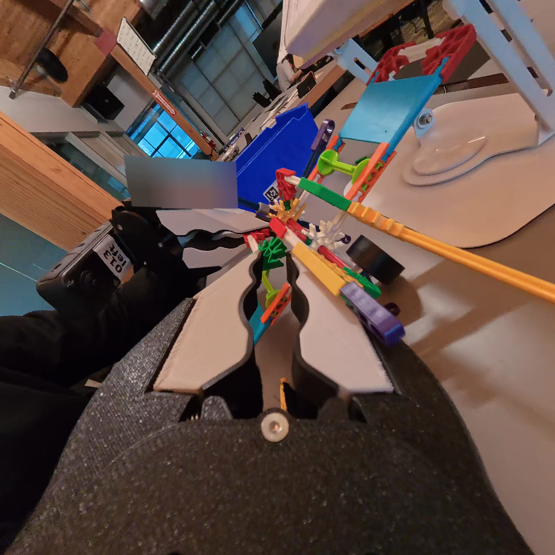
**Question:** What distance is the spot at 487,444 from the camera at? A rough figure will do. Write numbers in words.
**Answer:** One hundred twelve millimetres.

**Question:** Tell me whether the pale grey tabletop at pixel 450,375 is closer to the camera than the deep blue plastic bin at pixel 270,150. Reply YES or NO.
**Answer:** YES.

**Question:** How far is the spot at 284,87 beyond the spot at 451,236 as seen from the camera? A rough figure will do. Write numbers in words.
**Answer:** Three thousand five hundred twenty-nine millimetres.

**Question:** What's the distance to the spot at 311,19 from the camera position? A rough figure will do. Write numbers in words.
**Answer:** One hundred seventy-one millimetres.

**Question:** For this image, is the spot at 518,354 less than 50 millimetres away from the camera? Reply YES or NO.
**Answer:** NO.

**Question:** How far apart are the spot at 206,217 and the deep blue plastic bin at pixel 270,150 in real space, point to point? A rough figure will do. Write numbers in words.
**Answer:** Two hundred ninety-five millimetres.

**Question:** Measure how far the pale grey tabletop at pixel 450,375 and the spot at 518,354 are from each other. A rough figure will do. Write numbers in words.
**Answer:** Thirty-four millimetres.

**Question:** How far is the spot at 206,217 from me, looking through this camera? A rough figure will do. Write numbers in words.
**Answer:** One hundred ninety-one millimetres.

